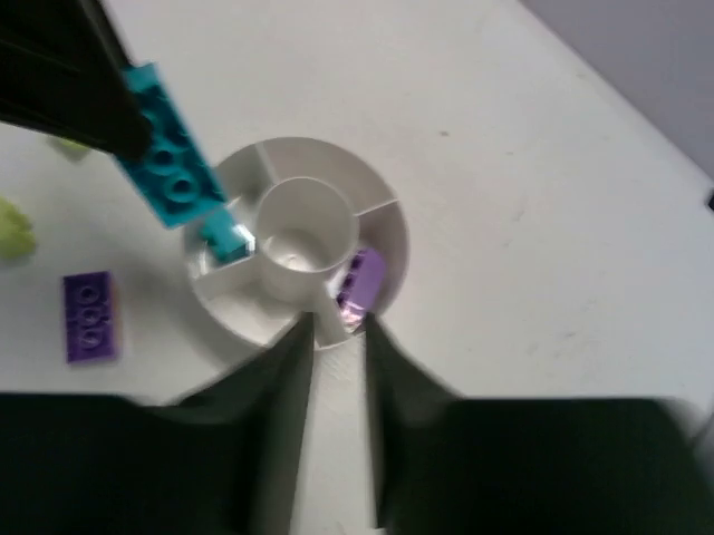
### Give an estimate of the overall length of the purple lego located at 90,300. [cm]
About 6.4 centimetres

